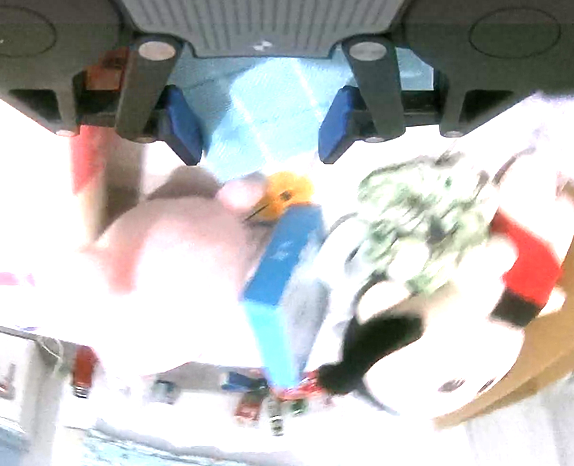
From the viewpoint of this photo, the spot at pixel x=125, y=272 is 130 millimetres away.
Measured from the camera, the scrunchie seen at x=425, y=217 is 196 millimetres away.
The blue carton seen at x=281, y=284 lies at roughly 174 millimetres from the camera.
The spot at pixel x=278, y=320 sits 172 millimetres from the camera.
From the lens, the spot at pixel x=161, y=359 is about 143 millimetres away.
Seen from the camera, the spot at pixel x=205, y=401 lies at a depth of 1491 millimetres.
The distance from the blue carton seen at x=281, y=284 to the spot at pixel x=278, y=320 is 18 millimetres.
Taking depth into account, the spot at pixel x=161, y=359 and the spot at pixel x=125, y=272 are 43 millimetres apart.
